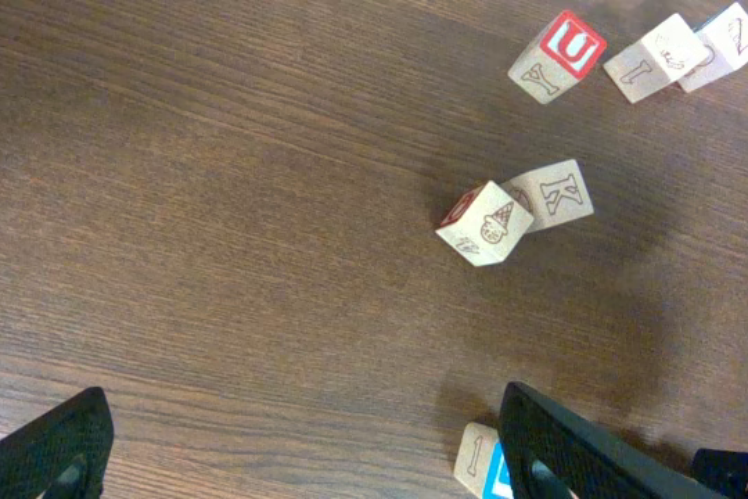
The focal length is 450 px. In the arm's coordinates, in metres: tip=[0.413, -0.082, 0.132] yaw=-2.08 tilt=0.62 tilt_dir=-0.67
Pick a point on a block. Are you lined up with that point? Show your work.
Block: at (564, 50)
Going straight down, the gripper lands at: (275, 357)
Error right in the image ≈ 0.150 m
Error up in the image ≈ 0.165 m
Image right, in the arm's axes = (cos(yaw), sin(yaw)) = (cos(-2.08), sin(-2.08)) = (-0.487, -0.873)
Image up, in the arm's axes = (-sin(yaw), cos(yaw)) = (0.873, -0.487)
Move = error right × image right + error up × image up = 0.150 × (-0.487, -0.873) + 0.165 × (0.873, -0.487) = (0.071, -0.211) m
Goal = tip + move = (0.413, -0.082) + (0.071, -0.211) = (0.484, -0.293) m
Length of the move = √(0.071² + (-0.211)²) = 0.223 m
Lined up (within 0.02 m)? 0.223 ≥ 0.02, so no
